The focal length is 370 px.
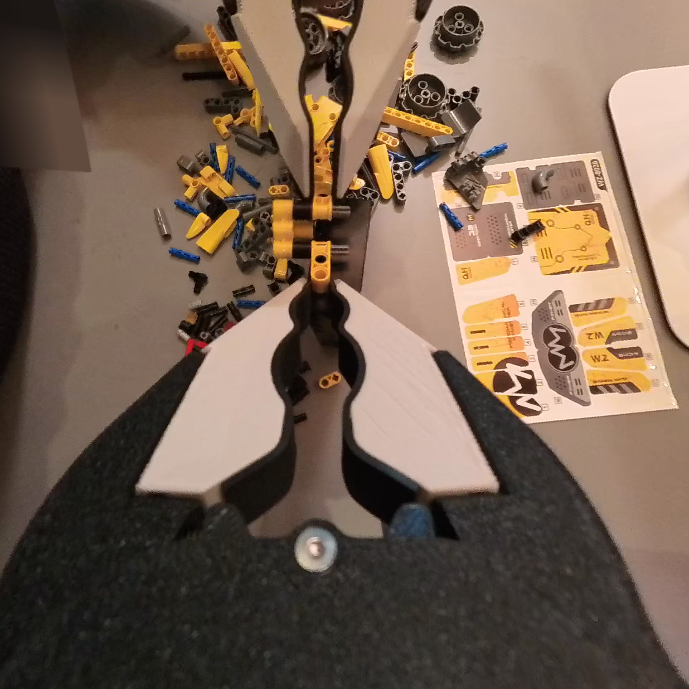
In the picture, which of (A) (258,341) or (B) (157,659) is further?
(A) (258,341)

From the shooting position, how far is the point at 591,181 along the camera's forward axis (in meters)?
0.277

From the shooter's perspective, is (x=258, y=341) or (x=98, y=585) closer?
(x=98, y=585)

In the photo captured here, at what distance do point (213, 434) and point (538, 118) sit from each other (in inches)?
13.37

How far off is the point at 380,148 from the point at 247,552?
278mm

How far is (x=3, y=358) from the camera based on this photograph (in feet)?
0.815

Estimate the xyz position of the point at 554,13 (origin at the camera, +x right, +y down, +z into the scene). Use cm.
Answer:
(17.6, -28.0, 29.7)

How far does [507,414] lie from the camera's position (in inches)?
3.23

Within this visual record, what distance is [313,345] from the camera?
26.1cm

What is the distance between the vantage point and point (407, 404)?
83 mm

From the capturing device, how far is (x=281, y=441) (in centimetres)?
7.3

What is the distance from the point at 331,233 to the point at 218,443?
11.0 centimetres

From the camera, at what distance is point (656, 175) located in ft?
0.898

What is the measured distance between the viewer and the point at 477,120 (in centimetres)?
26.6

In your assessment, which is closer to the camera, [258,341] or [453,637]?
[453,637]

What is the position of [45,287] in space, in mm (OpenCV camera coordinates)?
(-230, -45, 266)

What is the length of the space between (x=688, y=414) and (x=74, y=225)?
460mm

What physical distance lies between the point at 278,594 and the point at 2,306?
0.299 m

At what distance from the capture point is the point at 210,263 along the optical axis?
269 mm

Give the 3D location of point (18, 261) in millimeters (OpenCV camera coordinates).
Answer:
(-239, -61, 251)

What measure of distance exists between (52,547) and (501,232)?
0.293 m
